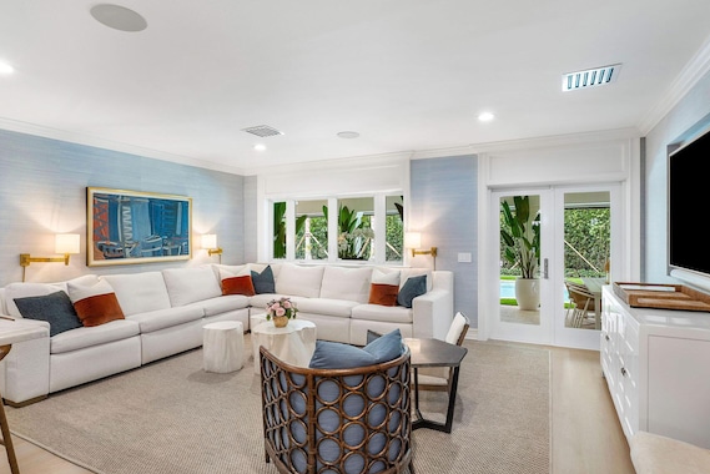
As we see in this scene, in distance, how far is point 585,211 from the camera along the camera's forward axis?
4.62 m

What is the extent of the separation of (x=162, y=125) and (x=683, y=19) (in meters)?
4.25

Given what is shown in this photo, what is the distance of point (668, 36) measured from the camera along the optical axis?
2291 mm

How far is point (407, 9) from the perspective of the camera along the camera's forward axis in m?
2.04

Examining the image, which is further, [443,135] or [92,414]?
[443,135]

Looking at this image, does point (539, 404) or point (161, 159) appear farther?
point (161, 159)

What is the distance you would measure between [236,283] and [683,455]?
505 cm

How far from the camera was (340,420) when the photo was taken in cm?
186

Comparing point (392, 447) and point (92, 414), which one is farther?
point (92, 414)

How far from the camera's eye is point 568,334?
4.71m

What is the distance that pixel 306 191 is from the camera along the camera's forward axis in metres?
6.32

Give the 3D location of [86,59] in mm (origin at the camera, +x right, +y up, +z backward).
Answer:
(-1754, 1164, -2607)

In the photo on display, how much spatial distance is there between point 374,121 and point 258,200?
3307 mm

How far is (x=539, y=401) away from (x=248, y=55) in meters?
3.39

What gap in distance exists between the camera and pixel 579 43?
7.78ft

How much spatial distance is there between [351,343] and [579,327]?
2740 mm

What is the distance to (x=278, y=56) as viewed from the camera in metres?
2.56

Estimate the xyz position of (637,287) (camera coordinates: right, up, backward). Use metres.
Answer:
(2.22, -0.40, -3.08)

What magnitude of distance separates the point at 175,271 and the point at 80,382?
1850mm

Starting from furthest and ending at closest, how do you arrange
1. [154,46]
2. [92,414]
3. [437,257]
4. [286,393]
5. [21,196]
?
[437,257]
[21,196]
[92,414]
[154,46]
[286,393]

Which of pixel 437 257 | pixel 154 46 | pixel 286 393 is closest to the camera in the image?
pixel 286 393

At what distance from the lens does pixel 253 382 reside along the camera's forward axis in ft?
11.9

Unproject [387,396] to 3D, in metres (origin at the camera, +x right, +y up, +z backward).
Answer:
(0.16, -0.78, -1.94)
